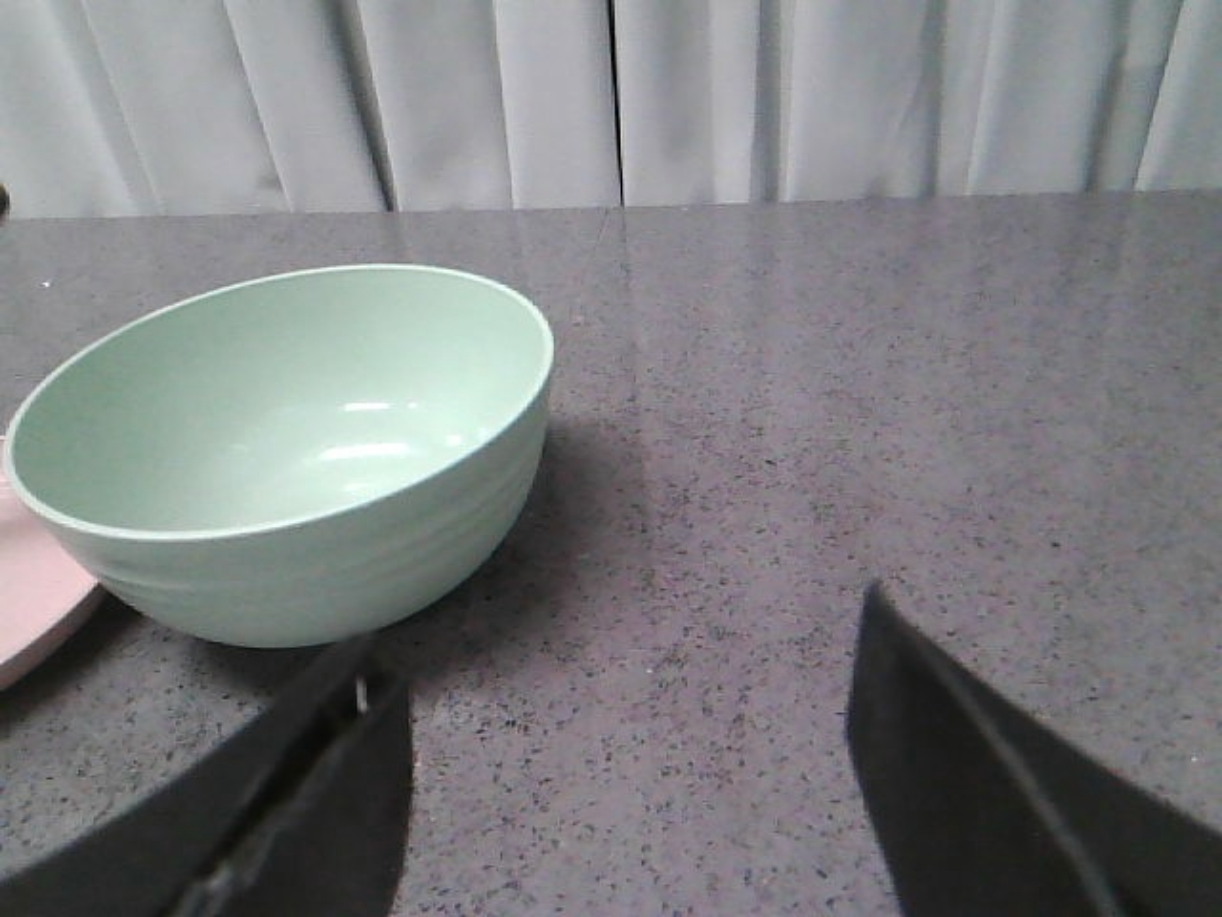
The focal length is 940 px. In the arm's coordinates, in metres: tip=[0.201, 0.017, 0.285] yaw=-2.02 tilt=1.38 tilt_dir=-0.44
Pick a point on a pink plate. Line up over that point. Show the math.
Pink plate: at (48, 597)
Going straight down, the gripper lands: below the picture
Error right in the picture ≈ -0.253 m
Error up in the picture ≈ 0.221 m
Picture right, in the arm's axes = (cos(yaw), sin(yaw)) = (cos(-2.02), sin(-2.02)) = (-0.434, -0.901)
Picture up, in the arm's axes = (-sin(yaw), cos(yaw)) = (0.901, -0.434)
Move = error right · picture right + error up · picture up = -0.253 · (-0.434, -0.901) + 0.221 · (0.901, -0.434) = (0.309, 0.132) m
New position = tip + move = (0.201, 0.017) + (0.309, 0.132) = (0.510, 0.149) m
Distance to move = √(0.309² + 0.132²) = 0.336 m
Lined up before the move (within 0.02 m)? 0.336 ≥ 0.02, so no
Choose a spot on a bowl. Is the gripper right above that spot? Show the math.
Bowl: at (294, 453)
Going straight down, the gripper lands: below the picture
Error right in the picture ≈ -0.166 m
Error up in the picture ≈ 0.296 m
Picture right, in the arm's axes = (cos(yaw), sin(yaw)) = (cos(-2.02), sin(-2.02)) = (-0.434, -0.901)
Picture up, in the arm's axes = (-sin(yaw), cos(yaw)) = (0.901, -0.434)
Move = error right · picture right + error up · picture up = -0.166 · (-0.434, -0.901) + 0.296 · (0.901, -0.434) = (0.339, 0.021) m
New position = tip + move = (0.201, 0.017) + (0.339, 0.021) = (0.540, 0.038) m
Distance to move = √(0.339² + 0.021²) = 0.340 m
Lined up (within 0.02 m)? 0.340 ≥ 0.02, so no
